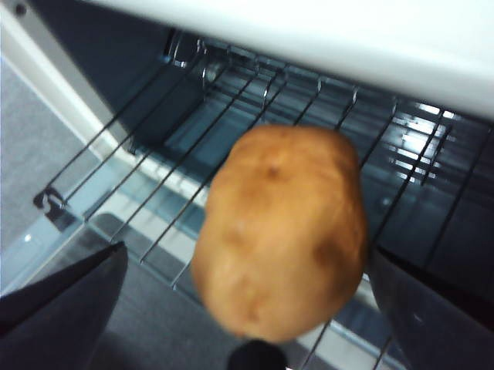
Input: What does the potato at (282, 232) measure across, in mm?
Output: 59 millimeters.
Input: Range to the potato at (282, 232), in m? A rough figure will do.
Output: 0.11 meters.
